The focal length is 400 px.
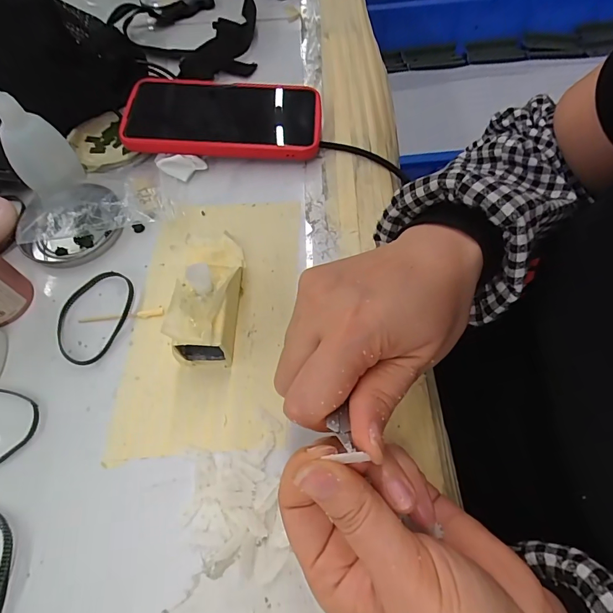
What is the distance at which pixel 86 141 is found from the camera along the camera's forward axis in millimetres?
375

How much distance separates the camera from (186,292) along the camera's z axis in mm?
253

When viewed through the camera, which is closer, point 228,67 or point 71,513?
point 71,513

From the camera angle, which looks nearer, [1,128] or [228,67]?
[1,128]

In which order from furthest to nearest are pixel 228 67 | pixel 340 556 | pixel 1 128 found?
pixel 228 67 > pixel 1 128 > pixel 340 556

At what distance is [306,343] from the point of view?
18.1cm

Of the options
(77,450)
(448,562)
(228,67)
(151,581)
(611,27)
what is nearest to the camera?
(448,562)

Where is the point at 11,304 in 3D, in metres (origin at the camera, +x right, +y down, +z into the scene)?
(-0.203, -0.001, 0.278)

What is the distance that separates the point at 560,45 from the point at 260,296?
76.2 cm

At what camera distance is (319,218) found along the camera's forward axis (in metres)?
0.321

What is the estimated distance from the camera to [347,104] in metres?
0.370

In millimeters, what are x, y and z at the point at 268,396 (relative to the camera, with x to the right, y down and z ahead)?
(-24, 56, 251)

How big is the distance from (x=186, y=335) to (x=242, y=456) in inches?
3.03

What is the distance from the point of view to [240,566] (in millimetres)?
208

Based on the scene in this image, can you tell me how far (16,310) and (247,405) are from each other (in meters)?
0.180

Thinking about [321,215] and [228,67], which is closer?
[321,215]

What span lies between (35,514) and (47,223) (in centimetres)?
20.0

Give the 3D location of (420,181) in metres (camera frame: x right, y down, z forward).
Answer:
(0.065, -0.071, 0.230)

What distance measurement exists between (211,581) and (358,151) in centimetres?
32.2

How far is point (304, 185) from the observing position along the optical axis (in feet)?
1.117

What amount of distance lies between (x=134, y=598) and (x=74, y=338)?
0.532 feet

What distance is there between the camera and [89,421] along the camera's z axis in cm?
24.8

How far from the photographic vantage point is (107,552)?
21.4 centimetres
